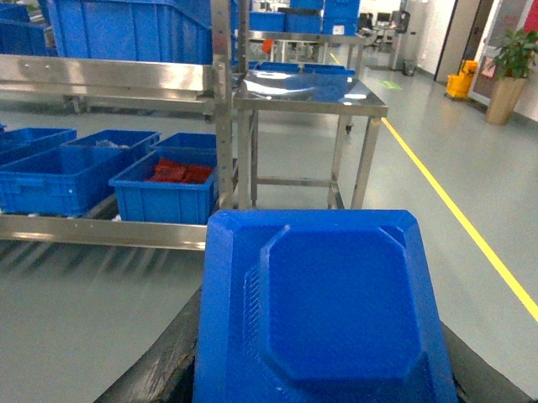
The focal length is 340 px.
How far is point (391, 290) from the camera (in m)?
0.065
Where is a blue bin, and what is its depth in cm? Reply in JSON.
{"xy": [176, 203], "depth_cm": 122.0}
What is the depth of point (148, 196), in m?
1.208
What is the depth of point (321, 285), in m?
0.065
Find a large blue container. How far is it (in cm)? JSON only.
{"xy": [318, 311], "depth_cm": 6.4}
